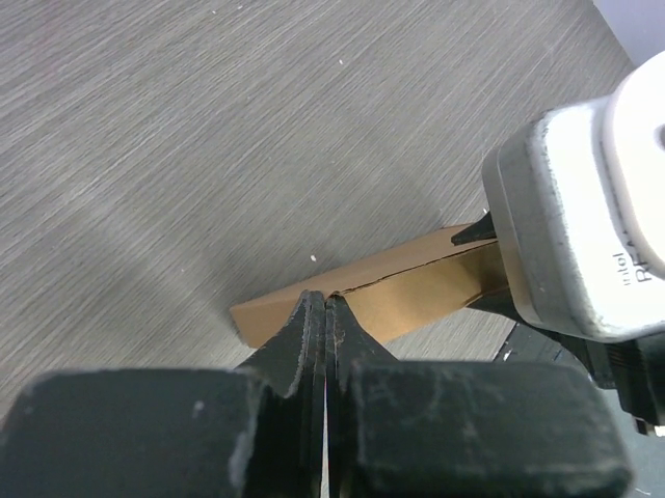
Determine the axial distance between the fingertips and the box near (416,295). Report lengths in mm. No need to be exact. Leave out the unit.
20
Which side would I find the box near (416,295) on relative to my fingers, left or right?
right
